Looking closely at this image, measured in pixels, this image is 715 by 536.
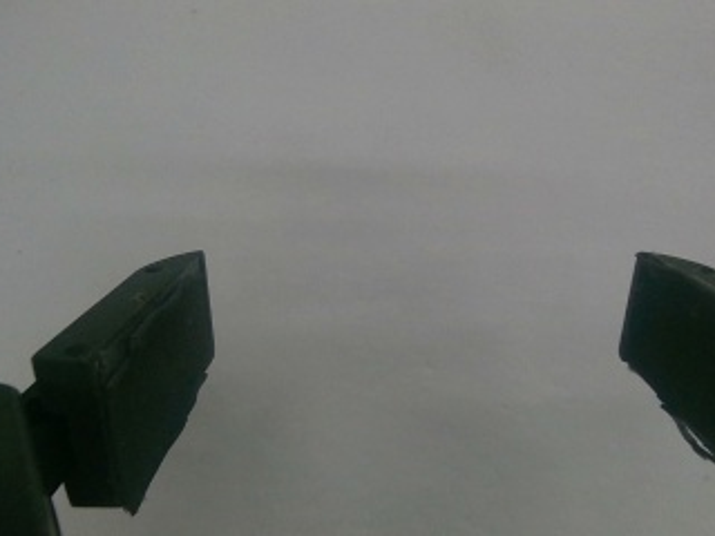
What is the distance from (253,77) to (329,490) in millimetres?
144

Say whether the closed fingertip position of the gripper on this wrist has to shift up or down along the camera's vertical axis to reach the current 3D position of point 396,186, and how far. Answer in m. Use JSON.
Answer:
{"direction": "up", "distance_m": 0.033}

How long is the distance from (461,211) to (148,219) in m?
0.10

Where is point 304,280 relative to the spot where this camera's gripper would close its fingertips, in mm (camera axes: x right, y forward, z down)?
(-27, 27, -3)

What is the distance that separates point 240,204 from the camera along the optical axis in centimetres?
15.1

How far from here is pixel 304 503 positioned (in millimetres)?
111

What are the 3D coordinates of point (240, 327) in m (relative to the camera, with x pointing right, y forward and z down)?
(-0.032, 0.131, 0.016)

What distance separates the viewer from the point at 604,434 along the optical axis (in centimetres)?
12.4

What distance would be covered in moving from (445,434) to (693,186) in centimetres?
13.3

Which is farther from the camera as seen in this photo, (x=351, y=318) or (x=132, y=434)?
(x=351, y=318)

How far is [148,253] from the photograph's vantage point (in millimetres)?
140

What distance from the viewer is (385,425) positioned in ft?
0.40

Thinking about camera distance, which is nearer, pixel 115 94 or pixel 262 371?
pixel 262 371

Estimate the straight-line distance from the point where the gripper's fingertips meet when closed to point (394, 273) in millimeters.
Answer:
31

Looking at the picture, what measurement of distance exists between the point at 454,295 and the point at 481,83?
0.10m

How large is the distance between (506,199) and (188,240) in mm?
102

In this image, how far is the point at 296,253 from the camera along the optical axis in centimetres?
14.4

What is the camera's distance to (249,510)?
10.9 centimetres

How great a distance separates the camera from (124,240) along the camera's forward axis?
14.1 cm

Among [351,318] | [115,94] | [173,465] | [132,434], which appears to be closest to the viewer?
[132,434]

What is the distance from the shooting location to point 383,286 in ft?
0.46

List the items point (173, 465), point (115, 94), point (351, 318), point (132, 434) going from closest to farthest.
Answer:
1. point (132, 434)
2. point (173, 465)
3. point (351, 318)
4. point (115, 94)

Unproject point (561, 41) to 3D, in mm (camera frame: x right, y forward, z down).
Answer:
(90, 211, -100)

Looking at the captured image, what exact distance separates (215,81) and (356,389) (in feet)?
0.41

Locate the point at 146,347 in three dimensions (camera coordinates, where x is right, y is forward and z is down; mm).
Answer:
(-31, 71, 12)

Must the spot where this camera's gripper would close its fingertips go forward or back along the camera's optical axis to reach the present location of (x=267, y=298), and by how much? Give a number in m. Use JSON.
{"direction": "forward", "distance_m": 0.023}

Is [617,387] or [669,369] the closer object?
[669,369]
